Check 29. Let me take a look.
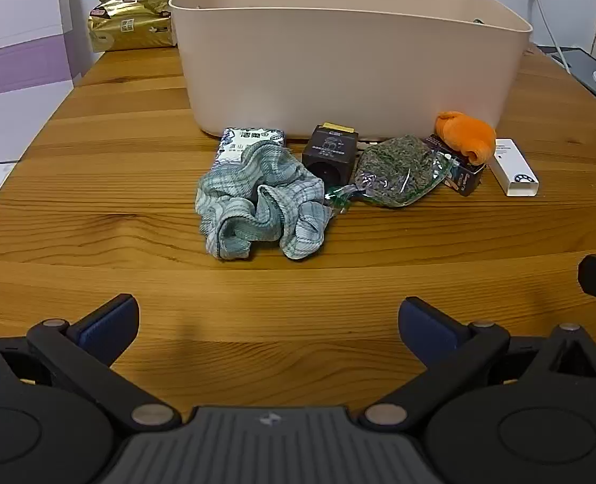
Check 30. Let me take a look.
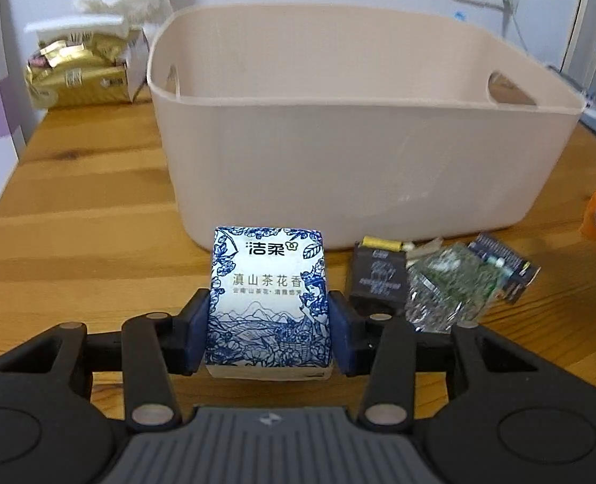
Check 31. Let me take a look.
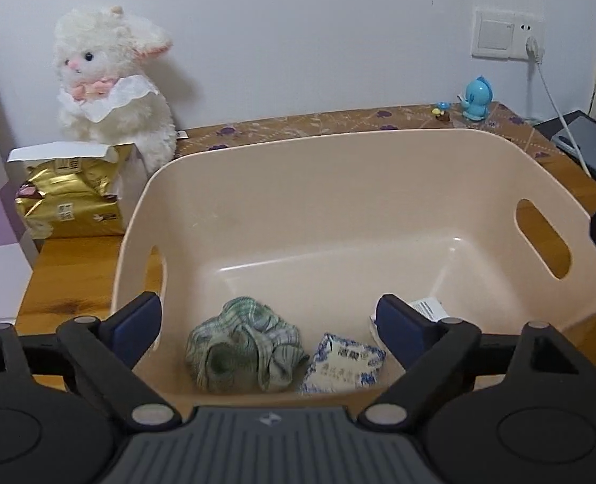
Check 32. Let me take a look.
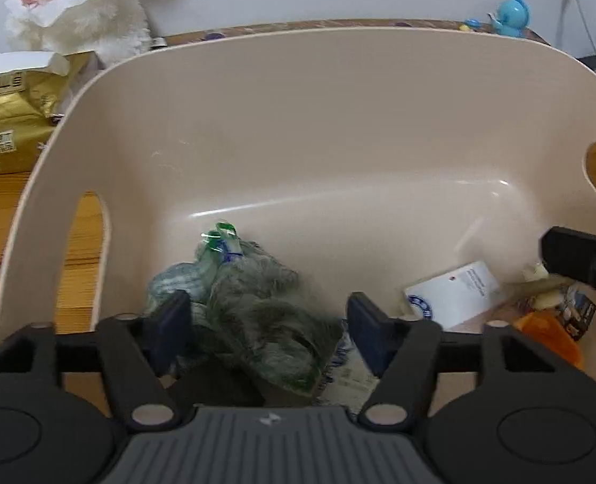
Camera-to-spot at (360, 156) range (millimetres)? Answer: Looks like 256 mm.
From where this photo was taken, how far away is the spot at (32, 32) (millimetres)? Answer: Around 278 mm.
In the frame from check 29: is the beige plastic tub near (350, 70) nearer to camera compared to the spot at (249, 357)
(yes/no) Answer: no
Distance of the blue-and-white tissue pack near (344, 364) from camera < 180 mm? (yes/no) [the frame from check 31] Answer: no
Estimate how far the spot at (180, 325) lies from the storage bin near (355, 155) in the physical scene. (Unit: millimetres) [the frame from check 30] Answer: I get 129 mm.
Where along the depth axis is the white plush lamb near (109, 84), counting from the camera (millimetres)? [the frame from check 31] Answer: 412 mm from the camera.
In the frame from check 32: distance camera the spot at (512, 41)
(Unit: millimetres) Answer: 199 mm.
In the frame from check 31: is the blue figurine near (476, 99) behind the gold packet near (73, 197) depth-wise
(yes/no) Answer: yes
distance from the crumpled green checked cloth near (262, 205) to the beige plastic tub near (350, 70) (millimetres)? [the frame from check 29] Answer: It comes to 124 mm.
